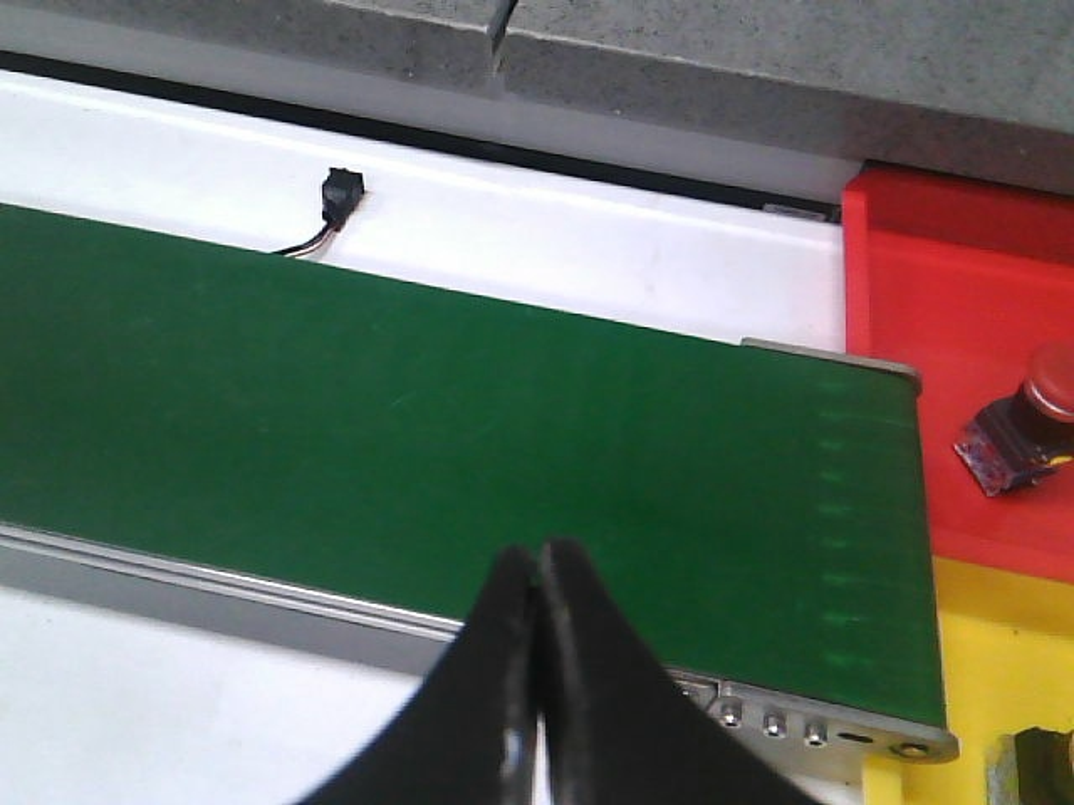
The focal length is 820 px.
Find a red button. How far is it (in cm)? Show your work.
Position in the image: (1049, 381)
Edges: (1050, 344), (1050, 416)
Span in pixels = 416 - 344 = 72 px
Actual span ≈ 3.2 cm
Distance = focal length * actual span / span in pixels = 820 * 3.2 / 72 = 36.4 cm
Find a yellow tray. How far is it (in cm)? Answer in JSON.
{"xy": [1004, 621], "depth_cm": 36.6}
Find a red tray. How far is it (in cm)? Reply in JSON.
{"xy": [960, 267], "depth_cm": 50.0}
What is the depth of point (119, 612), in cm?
35.1
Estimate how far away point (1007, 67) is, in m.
0.46
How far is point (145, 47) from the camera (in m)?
0.53
